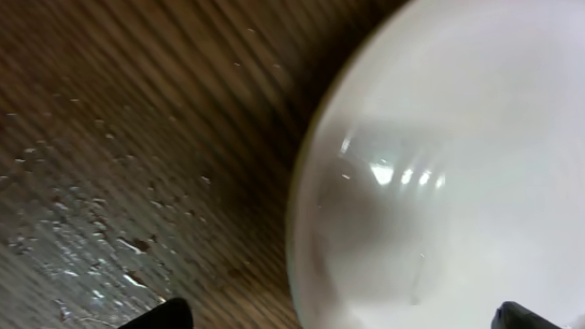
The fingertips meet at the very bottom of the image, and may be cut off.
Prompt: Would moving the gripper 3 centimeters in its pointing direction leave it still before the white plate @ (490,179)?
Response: Yes.

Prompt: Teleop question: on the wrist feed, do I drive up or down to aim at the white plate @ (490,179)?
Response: Nudge it up.

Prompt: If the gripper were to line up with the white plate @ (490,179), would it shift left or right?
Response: Pretty sure it's right.

